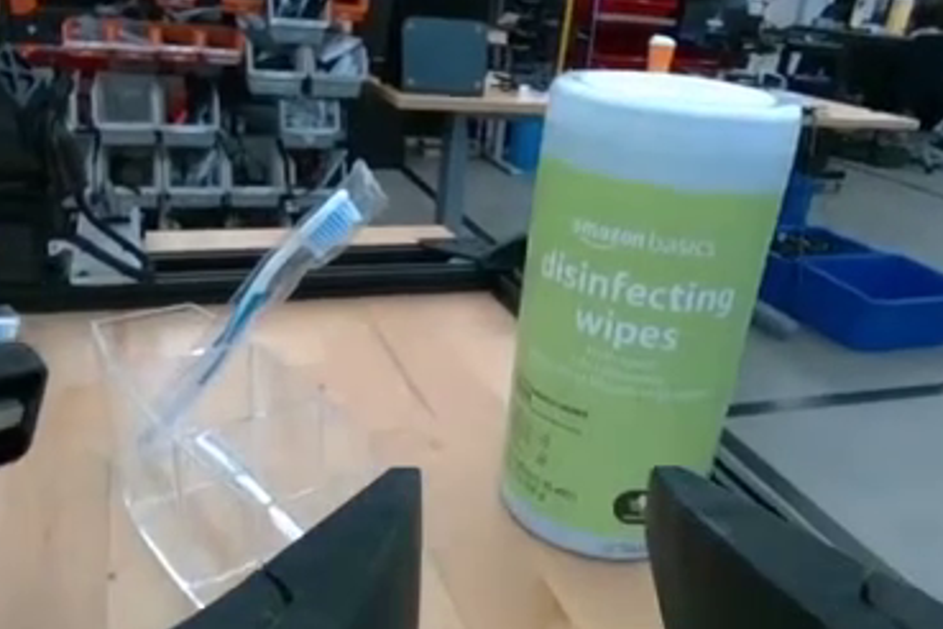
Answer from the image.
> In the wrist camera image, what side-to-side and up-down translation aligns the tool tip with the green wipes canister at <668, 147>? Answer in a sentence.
Go 0.069 m to the right and 0.020 m up.
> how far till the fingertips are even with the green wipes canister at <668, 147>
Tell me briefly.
0.224 m in the pointing direction.
